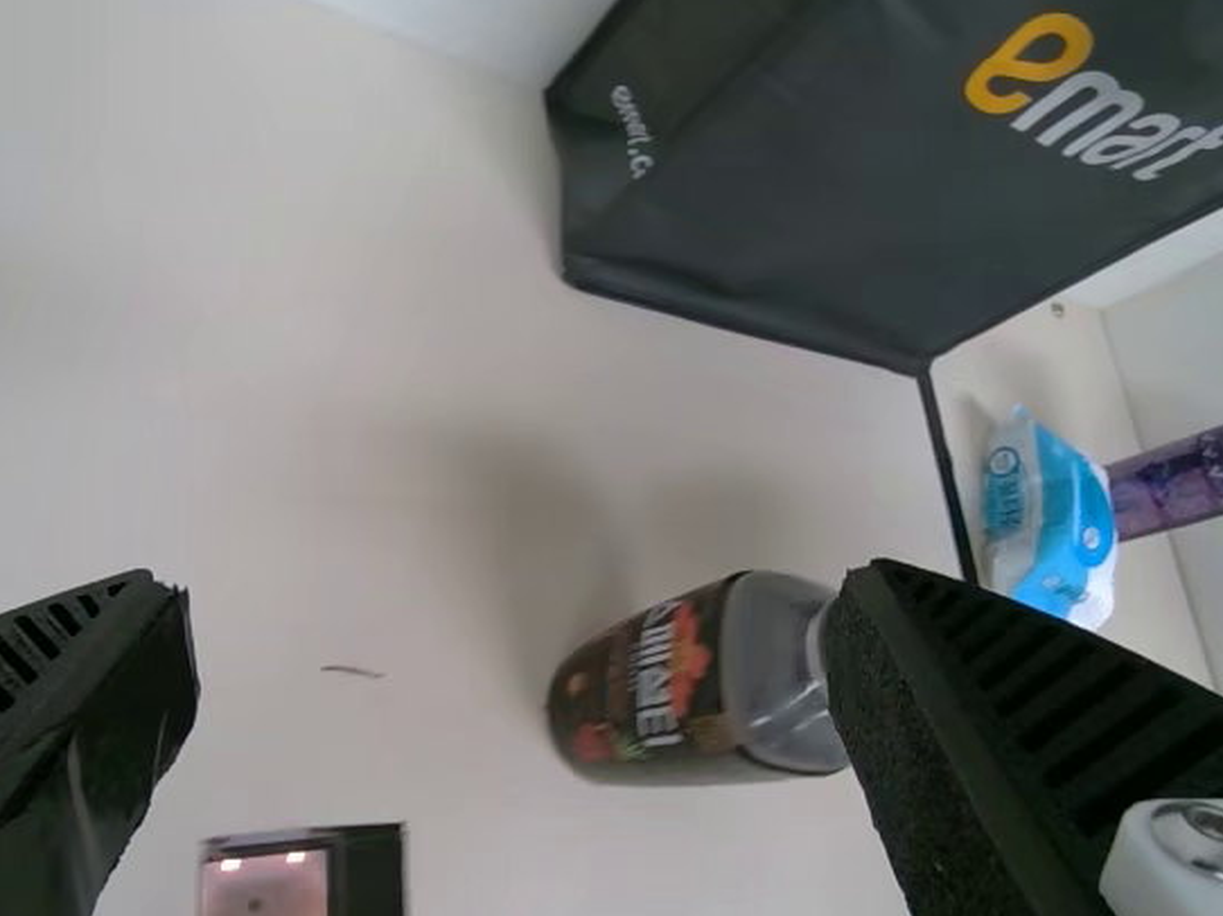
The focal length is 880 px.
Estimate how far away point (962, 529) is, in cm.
58.7
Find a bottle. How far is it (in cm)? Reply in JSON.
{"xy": [700, 691], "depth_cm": 28.7}
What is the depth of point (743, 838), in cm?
41.3
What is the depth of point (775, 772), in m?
0.286
